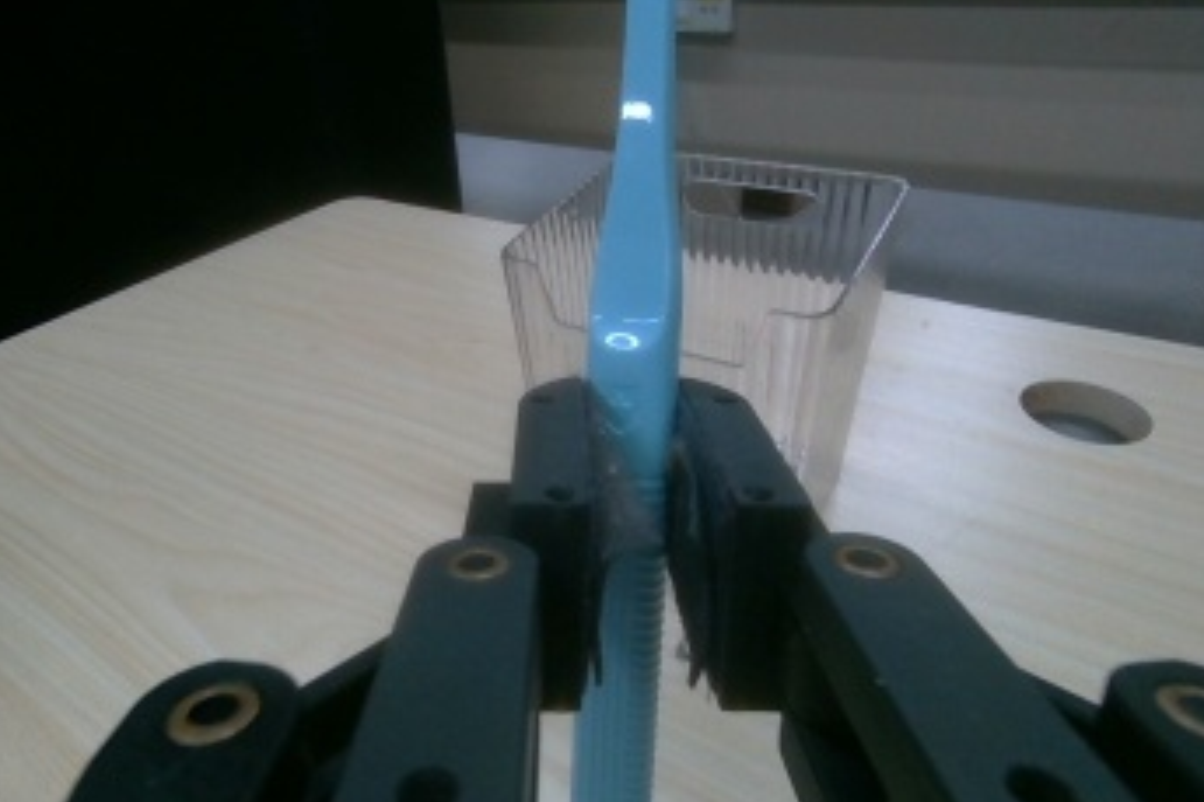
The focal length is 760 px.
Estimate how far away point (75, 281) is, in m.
1.121
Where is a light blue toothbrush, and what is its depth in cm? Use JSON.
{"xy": [635, 281], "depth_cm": 9.6}
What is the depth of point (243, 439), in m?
0.360
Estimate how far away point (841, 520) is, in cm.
28.5
